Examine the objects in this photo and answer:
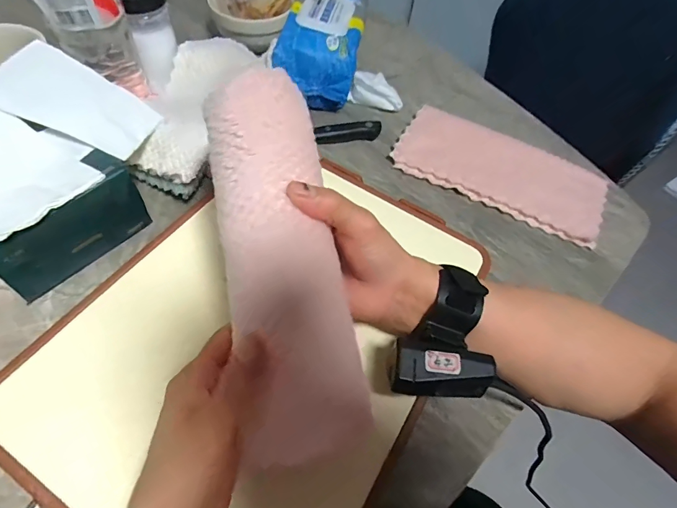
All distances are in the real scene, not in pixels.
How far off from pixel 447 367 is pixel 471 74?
1.417 feet

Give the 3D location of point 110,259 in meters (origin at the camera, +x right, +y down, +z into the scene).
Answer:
(-0.207, 0.005, 0.348)

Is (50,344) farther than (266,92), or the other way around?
(50,344)

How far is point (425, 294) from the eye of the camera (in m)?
0.271

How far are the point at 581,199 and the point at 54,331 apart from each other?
52.2 centimetres

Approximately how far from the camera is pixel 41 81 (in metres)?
0.325

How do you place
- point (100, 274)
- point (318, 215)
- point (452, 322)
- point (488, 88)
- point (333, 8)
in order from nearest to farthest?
point (318, 215) → point (452, 322) → point (100, 274) → point (333, 8) → point (488, 88)

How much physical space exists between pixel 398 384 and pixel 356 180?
0.223 metres

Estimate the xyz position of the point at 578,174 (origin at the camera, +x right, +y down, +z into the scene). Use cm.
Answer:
(27.9, -9.3, 44.6)

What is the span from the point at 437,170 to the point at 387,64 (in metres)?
0.226

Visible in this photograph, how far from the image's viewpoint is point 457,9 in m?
1.025

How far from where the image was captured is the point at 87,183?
29.7cm

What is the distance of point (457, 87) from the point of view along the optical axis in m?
0.524

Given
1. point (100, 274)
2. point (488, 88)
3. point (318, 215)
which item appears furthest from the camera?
point (488, 88)

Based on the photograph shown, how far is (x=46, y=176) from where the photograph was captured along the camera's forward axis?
0.975 ft

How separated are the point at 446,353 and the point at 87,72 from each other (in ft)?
1.286

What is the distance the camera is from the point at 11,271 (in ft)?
0.920

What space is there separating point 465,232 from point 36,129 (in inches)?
15.79

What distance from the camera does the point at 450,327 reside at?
276 millimetres

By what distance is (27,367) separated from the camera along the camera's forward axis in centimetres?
27.6

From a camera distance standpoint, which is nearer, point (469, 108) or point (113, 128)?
point (113, 128)

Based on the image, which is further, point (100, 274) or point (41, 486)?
point (100, 274)

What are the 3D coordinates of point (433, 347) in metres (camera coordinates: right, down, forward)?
(0.065, 0.065, 0.263)
